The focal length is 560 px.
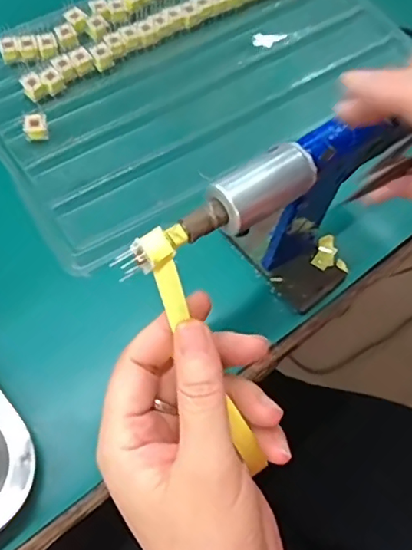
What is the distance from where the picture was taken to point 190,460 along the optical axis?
21.5 cm

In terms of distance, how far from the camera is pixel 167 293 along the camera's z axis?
0.754ft

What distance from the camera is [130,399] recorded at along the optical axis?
0.761ft

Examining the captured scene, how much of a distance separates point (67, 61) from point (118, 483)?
30.7 centimetres

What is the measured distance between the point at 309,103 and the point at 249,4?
0.349 feet

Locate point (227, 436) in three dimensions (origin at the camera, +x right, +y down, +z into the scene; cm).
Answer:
(0.8, 6.3, 21.7)

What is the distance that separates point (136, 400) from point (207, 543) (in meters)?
0.062

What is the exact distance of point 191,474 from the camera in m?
0.213

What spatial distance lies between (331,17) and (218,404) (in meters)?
0.378

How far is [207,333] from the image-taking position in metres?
0.228

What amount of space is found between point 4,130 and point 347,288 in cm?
25.8

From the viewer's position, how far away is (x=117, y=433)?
0.739 ft

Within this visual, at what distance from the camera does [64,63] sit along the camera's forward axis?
0.401 metres

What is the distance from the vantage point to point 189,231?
231 mm

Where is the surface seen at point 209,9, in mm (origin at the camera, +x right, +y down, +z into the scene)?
(2, -210, 444)

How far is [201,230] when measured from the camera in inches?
9.18

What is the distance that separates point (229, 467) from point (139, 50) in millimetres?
340

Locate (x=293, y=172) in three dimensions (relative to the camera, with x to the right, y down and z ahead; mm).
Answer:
(37, -44, 249)
